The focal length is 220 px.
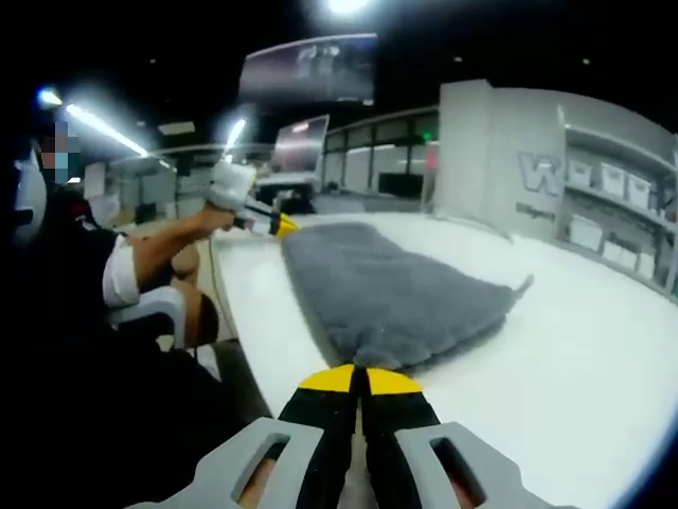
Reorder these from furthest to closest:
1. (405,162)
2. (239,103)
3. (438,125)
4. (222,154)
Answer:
(222,154), (405,162), (438,125), (239,103)

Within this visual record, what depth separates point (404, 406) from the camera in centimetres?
7.2

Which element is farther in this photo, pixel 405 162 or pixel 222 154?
pixel 222 154

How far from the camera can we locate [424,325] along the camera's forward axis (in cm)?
15.2

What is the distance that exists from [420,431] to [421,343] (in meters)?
0.085

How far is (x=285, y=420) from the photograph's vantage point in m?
0.062

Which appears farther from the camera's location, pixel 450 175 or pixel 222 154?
pixel 222 154

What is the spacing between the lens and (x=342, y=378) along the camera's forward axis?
0.310ft

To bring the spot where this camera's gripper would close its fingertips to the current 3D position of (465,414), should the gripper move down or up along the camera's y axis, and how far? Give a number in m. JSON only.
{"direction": "down", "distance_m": 0.037}

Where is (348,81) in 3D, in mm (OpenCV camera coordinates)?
(-21, -670, 627)

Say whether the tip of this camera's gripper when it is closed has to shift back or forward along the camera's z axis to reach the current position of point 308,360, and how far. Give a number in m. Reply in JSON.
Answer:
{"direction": "forward", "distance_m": 0.021}

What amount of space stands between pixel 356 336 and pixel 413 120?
4.137 m

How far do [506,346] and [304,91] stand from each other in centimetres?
95.2

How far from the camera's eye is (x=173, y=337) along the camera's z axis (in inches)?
13.31

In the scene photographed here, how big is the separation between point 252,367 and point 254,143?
5.686 metres

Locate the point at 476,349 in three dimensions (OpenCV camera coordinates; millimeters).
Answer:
(103, 72, 161)

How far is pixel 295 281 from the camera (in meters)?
0.268

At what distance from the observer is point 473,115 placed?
204.7cm

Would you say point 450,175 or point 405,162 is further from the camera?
point 405,162

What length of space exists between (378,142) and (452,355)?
14.866 ft

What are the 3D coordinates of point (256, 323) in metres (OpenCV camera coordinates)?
(-0.085, 0.053, 0.181)

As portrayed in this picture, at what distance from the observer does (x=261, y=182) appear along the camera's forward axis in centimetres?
61.7

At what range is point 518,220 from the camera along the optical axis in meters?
2.106

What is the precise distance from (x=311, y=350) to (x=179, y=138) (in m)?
5.626

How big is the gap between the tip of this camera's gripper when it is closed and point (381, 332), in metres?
0.021

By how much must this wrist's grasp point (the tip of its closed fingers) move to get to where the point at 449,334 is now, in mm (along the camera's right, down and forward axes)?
(57, -5, 17)

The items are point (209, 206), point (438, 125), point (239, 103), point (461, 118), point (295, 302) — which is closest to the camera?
point (295, 302)
